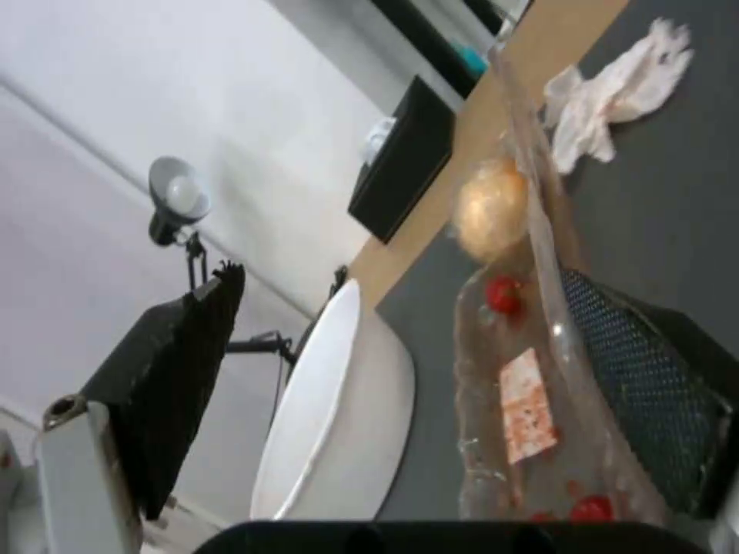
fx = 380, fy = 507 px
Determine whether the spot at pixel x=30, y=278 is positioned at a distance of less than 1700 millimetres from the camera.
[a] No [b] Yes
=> b
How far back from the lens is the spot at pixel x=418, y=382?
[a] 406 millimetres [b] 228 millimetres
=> a
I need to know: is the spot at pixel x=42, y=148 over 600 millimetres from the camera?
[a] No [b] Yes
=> b
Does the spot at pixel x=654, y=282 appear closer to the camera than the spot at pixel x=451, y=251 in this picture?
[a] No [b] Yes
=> b
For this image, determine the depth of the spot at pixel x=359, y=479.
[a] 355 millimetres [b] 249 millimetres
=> a
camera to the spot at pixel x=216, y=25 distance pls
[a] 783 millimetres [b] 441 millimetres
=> a
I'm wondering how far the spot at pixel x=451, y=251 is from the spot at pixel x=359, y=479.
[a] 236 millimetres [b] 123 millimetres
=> a
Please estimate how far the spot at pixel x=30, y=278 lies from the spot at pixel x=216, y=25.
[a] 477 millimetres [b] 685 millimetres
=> b
